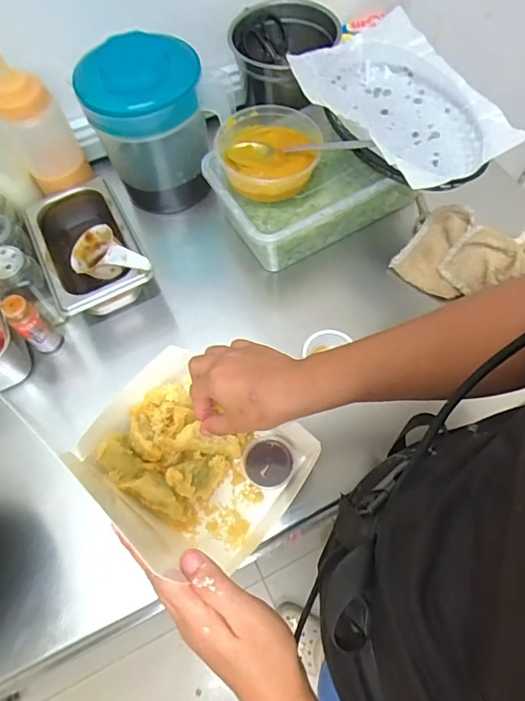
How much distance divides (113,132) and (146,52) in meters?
0.090

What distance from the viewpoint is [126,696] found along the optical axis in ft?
3.450

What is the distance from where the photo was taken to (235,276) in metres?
0.598

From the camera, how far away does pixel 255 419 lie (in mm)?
371

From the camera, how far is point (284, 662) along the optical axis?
0.912ft

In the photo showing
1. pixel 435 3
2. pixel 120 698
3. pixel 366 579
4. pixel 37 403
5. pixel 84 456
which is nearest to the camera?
pixel 366 579

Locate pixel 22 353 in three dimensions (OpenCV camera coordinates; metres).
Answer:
(-0.260, 0.003, 0.514)

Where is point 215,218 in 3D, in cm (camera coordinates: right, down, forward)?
(-6.0, -16.8, 60.4)

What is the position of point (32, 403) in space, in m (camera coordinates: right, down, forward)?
(-0.265, 0.061, 0.547)

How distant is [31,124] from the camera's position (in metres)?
0.493

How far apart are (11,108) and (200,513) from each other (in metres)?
0.443

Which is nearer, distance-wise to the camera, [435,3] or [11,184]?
[11,184]

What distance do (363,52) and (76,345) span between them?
1.560 feet

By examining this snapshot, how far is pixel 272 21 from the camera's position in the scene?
595 millimetres

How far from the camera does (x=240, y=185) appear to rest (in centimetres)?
50.8

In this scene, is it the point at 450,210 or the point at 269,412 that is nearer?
the point at 269,412

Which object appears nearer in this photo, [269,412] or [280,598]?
[269,412]

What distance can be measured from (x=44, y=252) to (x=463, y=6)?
95.0cm

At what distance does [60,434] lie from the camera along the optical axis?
0.568 m

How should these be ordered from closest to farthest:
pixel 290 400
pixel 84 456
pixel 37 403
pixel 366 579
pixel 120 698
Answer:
pixel 366 579, pixel 290 400, pixel 84 456, pixel 37 403, pixel 120 698

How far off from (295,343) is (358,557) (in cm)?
34.1

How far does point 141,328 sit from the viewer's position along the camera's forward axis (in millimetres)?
578
